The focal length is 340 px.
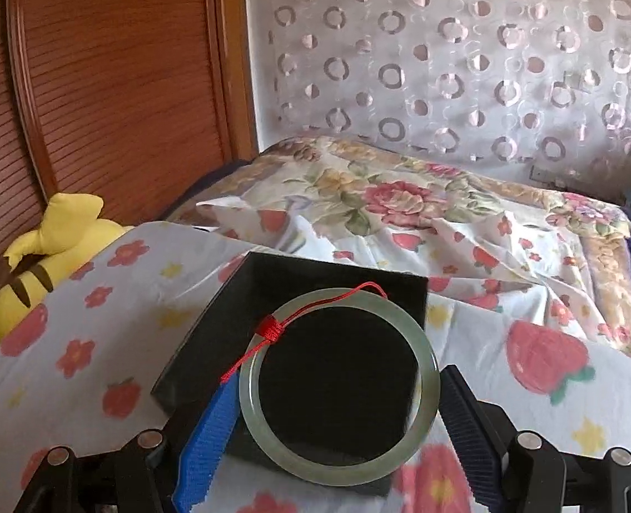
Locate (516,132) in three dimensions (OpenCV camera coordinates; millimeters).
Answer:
(1065, -699, 1540)

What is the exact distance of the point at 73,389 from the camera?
0.21 m

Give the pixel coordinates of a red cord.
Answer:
[271,330]

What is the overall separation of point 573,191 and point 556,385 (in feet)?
6.13

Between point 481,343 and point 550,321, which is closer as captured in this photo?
point 481,343

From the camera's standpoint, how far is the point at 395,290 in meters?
0.21

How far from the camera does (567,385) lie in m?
0.19

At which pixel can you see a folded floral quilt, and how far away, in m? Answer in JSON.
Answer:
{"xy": [414, 199], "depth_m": 0.988}

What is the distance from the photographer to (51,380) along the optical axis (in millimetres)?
220

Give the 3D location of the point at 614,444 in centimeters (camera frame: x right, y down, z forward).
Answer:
(20.3, 12.4, 13.8)

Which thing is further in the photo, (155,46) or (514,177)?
(514,177)

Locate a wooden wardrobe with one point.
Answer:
[64, 77]

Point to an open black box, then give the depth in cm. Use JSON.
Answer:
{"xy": [242, 333], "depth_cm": 23.2}

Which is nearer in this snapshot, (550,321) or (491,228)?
(550,321)

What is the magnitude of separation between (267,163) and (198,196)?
30.0 centimetres

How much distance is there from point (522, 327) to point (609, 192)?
1.90 metres

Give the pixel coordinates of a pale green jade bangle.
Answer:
(431, 377)

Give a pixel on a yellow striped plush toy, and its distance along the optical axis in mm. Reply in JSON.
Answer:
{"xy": [47, 266], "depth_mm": 523}

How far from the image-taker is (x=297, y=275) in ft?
0.77

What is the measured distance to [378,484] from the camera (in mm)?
138

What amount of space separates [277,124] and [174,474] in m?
2.29

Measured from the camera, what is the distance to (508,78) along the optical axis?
1398 mm

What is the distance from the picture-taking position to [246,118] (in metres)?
2.09
